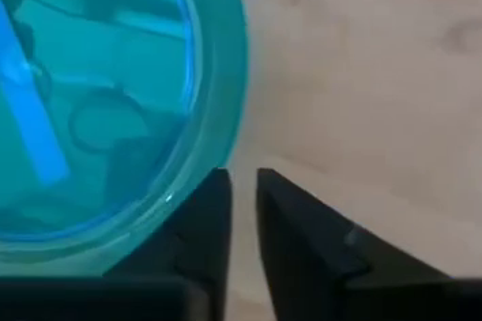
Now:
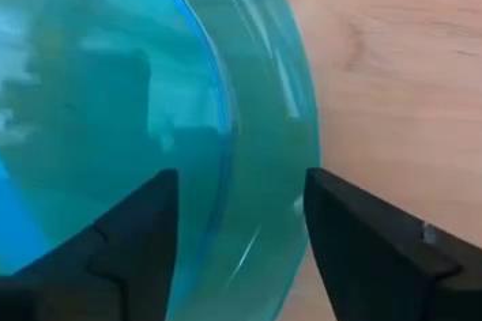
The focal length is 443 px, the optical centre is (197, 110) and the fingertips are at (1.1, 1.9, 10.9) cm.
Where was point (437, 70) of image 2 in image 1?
[361, 11]
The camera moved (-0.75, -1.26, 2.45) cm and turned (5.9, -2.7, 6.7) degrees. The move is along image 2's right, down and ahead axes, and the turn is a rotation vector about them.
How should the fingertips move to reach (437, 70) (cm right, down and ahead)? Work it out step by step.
In image 1: (361, 11)
Lens distortion: small
Corrected for the turn = (361, 11) rotated by (-5.9, 2.7, -6.7) degrees = (372, 37)
Parallax in x = 372 - 437 = -65 px
Pixels from centre = 372 - 197 = 175 px
Depth = (focal length · move right - pixels from centre · move ahead) / parallax = (443 · (-0.75) - 175 · 2.45) / (-65) = (-332.25 - 428.75) / (-65) = -761 / (-65) = 11.7 cm
Right of the camera = (x - centre x) · depth / focal length = (437 - 197) · 11.7 / 443 = 6.3 cm
Down from the camera = (y - centre y) · depth / focal length = (70 - 110) · 11.7 / 443 = -1.1 cm
Offset = (right, down, depth) - fingertips = (6.3, -1.1, 11.7) - (1.1, 1.9, 10.9) = (5.2, -3.0, 0.8) cm
Is that point where the fingertips would close? no
